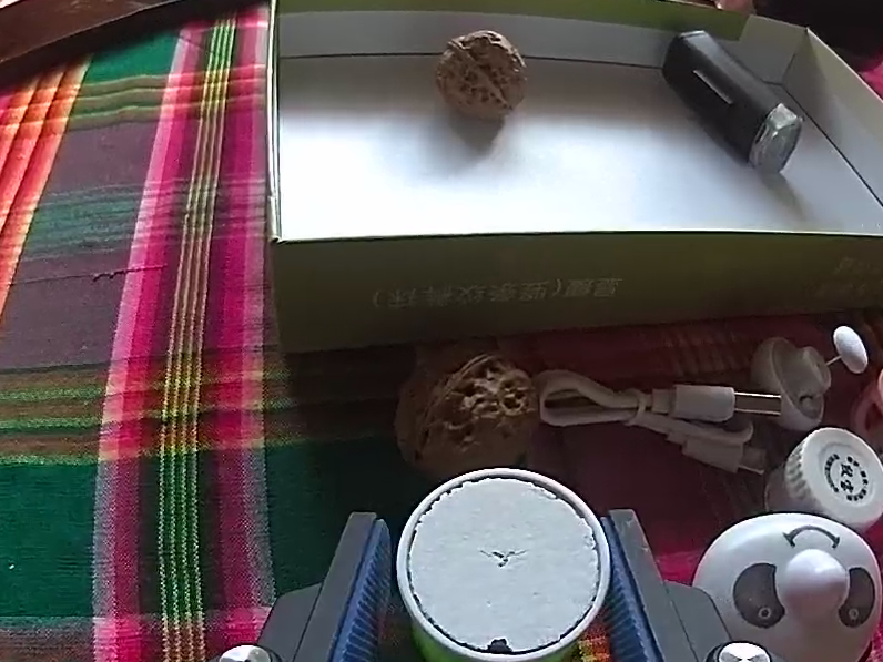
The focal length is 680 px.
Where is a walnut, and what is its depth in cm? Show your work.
Pixel: (468, 408)
Edge pixels: (393, 422), (538, 396)
Span in pixels = sqrt((538 - 393)^2 + (422 - 396)^2) = 147 px
Actual span ≈ 3.0 cm
Distance from the camera = focal length * actual span / span in pixels = 680 * 3.0 / 147 = 13.9 cm
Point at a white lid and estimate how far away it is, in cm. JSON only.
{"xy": [501, 569], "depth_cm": 10.3}
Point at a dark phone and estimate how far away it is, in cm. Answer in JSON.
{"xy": [113, 3], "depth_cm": 23.7}
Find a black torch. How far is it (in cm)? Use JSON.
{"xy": [734, 116], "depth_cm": 23.6}
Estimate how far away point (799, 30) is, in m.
0.273
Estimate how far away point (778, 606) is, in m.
0.119
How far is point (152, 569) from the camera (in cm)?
12.2
